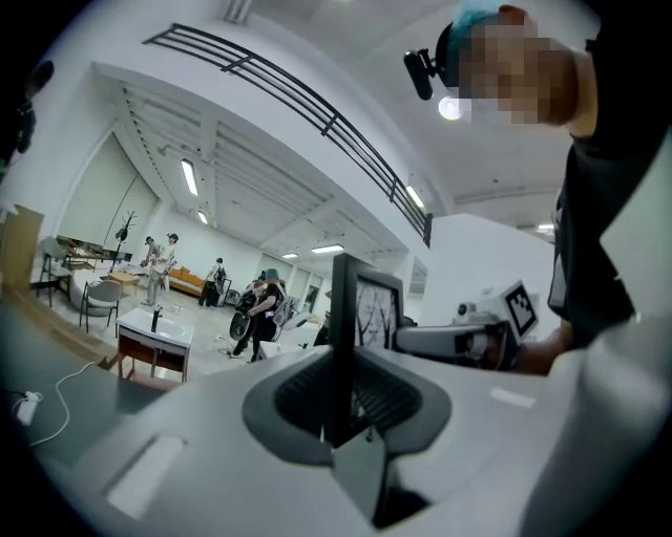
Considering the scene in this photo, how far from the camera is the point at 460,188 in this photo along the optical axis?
459.4 cm

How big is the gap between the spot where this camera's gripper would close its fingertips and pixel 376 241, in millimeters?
3557

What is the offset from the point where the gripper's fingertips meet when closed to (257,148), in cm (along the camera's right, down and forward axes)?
(-108.5, -163.2, 152.9)

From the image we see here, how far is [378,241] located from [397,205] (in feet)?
3.039

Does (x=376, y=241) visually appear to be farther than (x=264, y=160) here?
Yes

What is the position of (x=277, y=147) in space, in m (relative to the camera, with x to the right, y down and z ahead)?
(-0.637, -1.243, 1.323)

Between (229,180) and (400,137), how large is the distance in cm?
384.3

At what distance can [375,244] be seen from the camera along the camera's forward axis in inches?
143.66

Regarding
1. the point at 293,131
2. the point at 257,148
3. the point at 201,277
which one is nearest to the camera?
the point at 293,131

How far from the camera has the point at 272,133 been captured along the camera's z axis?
1185 mm

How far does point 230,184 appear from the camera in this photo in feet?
8.271

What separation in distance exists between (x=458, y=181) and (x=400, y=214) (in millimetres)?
4160

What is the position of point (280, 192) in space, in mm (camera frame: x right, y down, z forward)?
(-1048, -1353, 2549)

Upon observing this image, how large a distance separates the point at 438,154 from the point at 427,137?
70.8 cm

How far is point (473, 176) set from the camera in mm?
3892

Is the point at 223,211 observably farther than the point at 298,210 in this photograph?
Yes

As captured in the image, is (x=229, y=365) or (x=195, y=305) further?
(x=195, y=305)

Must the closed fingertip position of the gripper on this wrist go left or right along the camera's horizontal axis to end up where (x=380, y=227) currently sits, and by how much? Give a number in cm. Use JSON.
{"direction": "right", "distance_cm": 60.9}

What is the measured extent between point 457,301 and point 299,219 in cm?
356.5

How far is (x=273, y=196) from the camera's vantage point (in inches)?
106.77

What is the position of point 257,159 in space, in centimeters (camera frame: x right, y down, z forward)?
(-117.4, -155.6, 184.8)

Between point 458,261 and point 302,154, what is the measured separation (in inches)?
131.24

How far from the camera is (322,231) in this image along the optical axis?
3.628 m

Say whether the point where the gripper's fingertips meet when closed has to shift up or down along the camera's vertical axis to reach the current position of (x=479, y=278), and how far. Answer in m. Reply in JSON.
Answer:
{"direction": "down", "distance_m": 0.131}

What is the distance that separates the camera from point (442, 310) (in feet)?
8.867

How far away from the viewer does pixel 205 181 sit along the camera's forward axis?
8.223 ft

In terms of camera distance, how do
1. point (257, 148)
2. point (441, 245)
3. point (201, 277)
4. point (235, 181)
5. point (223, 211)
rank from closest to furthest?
point (257, 148) → point (235, 181) → point (441, 245) → point (223, 211) → point (201, 277)
